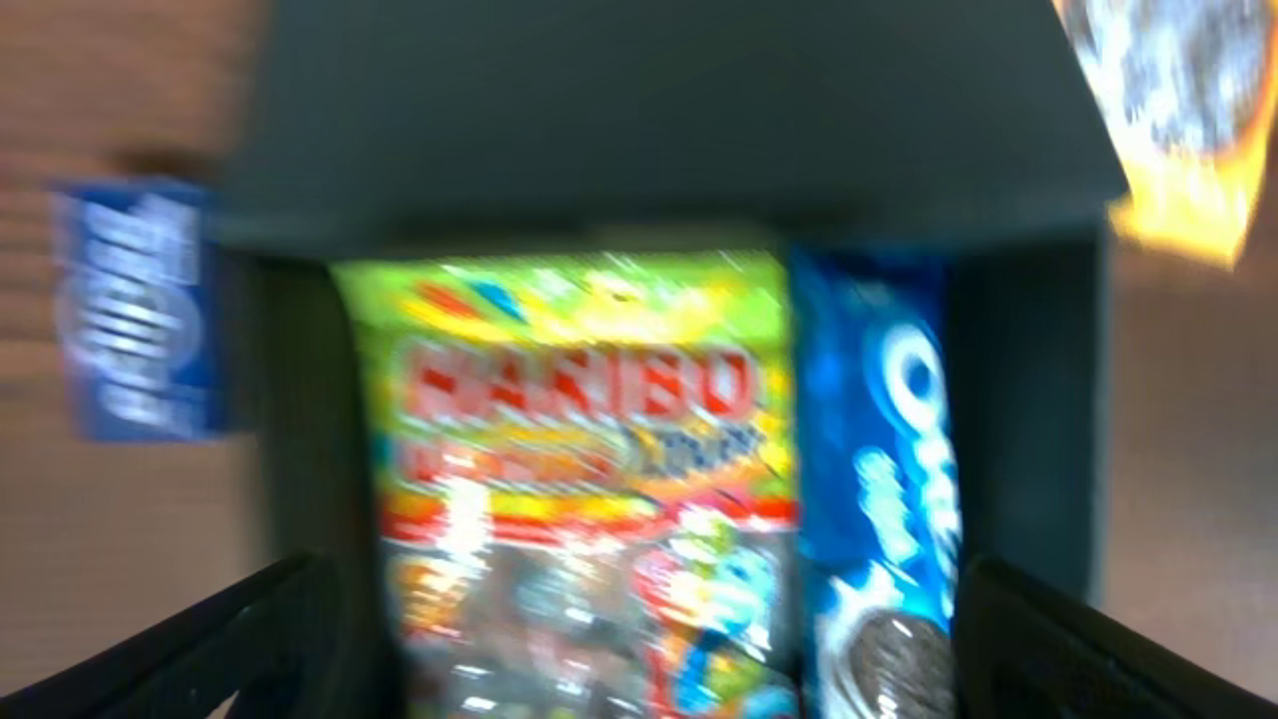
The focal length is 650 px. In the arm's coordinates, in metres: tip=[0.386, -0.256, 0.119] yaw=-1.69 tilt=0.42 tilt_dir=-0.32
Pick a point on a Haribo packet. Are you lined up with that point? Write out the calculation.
Haribo packet: at (572, 460)
Spot straight below the gripper: (610, 455)
Offset right in the image ≈ -0.011 m
Offset up in the image ≈ -0.001 m
Image right, in the arm's axes = (cos(yaw), sin(yaw)) = (cos(-1.69), sin(-1.69)) = (-0.119, -0.993)
Image up, in the arm's axes = (-sin(yaw), cos(yaw)) = (0.993, -0.119)
Move = offset right * image right + offset up * image up = -0.011 * (-0.119, -0.993) + (-0.001) * (0.993, -0.119) = (0.000, 0.011) m
Target = tip + move = (0.386, -0.256) + (0.000, 0.011) = (0.386, -0.245) m
Distance to move = sqrt(0.000^2 + 0.011^2) = 0.011 m
Lined up (within 0.02 m)? 0.011 < 0.02, so yes
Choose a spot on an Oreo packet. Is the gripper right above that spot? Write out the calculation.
Oreo packet: at (879, 480)
Spot straight below the gripper: (610, 455)
Offset right in the image ≈ 0.075 m
Offset up in the image ≈ -0.003 m
Image right, in the arm's axes = (cos(yaw), sin(yaw)) = (cos(-1.69), sin(-1.69)) = (-0.119, -0.993)
Image up, in the arm's axes = (-sin(yaw), cos(yaw)) = (0.993, -0.119)
Move = offset right * image right + offset up * image up = 0.075 * (-0.119, -0.993) + (-0.003) * (0.993, -0.119) = (-0.012, -0.074) m
Target = tip + move = (0.386, -0.256) + (-0.012, -0.074) = (0.374, -0.330) m
Distance to move = sqrt((-0.012)^2 + (-0.074)^2) = 0.075 m
Lined up (within 0.02 m)? 0.075 >= 0.02, so no
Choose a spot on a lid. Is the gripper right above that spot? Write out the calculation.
Lid: at (679, 100)
Spot straight below the gripper: (610, 455)
Offset right in the image ≈ 0.013 m
Offset up in the image ≈ 0.088 m
Image right, in the arm's axes = (cos(yaw), sin(yaw)) = (cos(-1.69), sin(-1.69)) = (-0.119, -0.993)
Image up, in the arm's axes = (-sin(yaw), cos(yaw)) = (0.993, -0.119)
Move = offset right * image right + offset up * image up = 0.013 * (-0.119, -0.993) + 0.088 * (0.993, -0.119) = (0.086, -0.023) m
Target = tip + move = (0.386, -0.256) + (0.086, -0.023) = (0.472, -0.279) m
Distance to move = sqrt(0.086^2 + (-0.023)^2) = 0.089 m
Lined up (within 0.02 m)? 0.089 >= 0.02, so no
